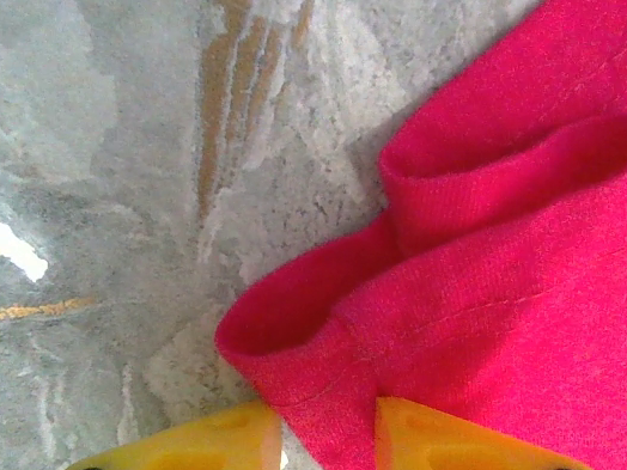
### What's the distance to the spot at pixel (x=500, y=343) from the camera position in m? Just the number.
0.079

### Say the depth of the spot at pixel (x=129, y=144). (in m) Just the number.
0.068

### Relative to the camera, is the spot at pixel (x=561, y=431) nearer than the spot at pixel (x=218, y=41)?
no

### If you measured straight from the spot at pixel (x=129, y=144) to the spot at pixel (x=260, y=426) with a ruler, what would you get in m? Just the number.
0.048

### Estimate how far from the lens the spot at pixel (x=131, y=191) is. (in m) Just the number.
0.070

